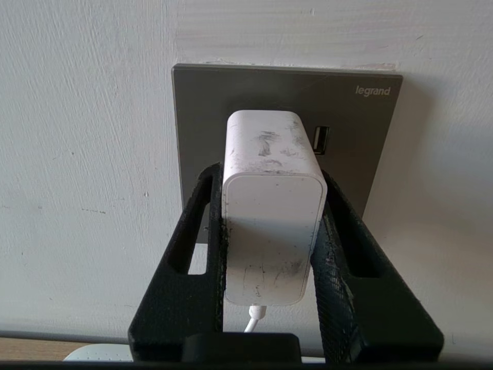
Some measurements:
If you spun the picture half a turn, which of the dark grey square wall socket or the white adapter would sit lower in the frame?
[A] the dark grey square wall socket
[B] the white adapter
A
Which of the dark grey square wall socket or the white adapter could a straight wire from the camera reach only using the longer length?
[A] the white adapter
[B] the dark grey square wall socket
B
Suppose you trimmed away the right half of the picture. Would most of the dark grey square wall socket remain?
[A] no
[B] yes
A
